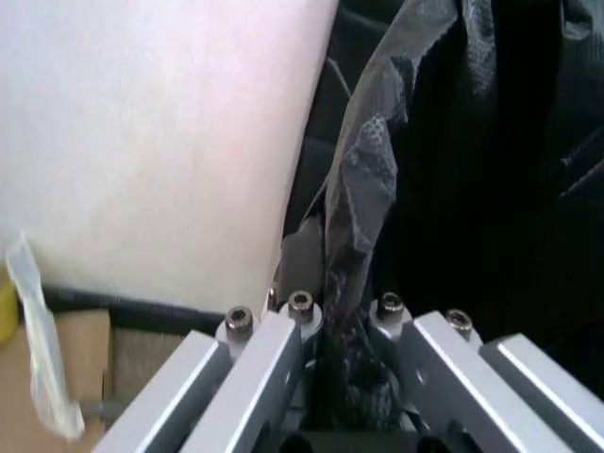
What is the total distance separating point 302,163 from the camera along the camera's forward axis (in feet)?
1.11

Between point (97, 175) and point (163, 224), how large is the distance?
0.273 feet

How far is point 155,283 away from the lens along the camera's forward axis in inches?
17.30

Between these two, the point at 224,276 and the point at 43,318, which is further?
the point at 224,276

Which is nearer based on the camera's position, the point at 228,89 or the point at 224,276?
the point at 228,89

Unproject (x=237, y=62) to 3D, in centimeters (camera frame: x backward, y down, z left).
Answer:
(-30.4, -12.4, 6.3)

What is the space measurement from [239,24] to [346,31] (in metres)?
0.10

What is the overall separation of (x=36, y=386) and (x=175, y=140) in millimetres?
236

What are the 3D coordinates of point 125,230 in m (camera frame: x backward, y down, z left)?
(-0.388, 0.002, 0.223)

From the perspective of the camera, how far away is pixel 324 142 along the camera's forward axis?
33.0cm

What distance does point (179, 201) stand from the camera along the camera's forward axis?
37.8 centimetres

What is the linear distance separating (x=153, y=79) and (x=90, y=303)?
279 millimetres

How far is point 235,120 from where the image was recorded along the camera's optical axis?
0.34 metres

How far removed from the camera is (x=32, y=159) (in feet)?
1.06

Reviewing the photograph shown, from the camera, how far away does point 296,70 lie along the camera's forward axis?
0.32 meters

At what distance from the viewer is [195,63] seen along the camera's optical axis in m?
0.30

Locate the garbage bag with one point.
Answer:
(363, 198)
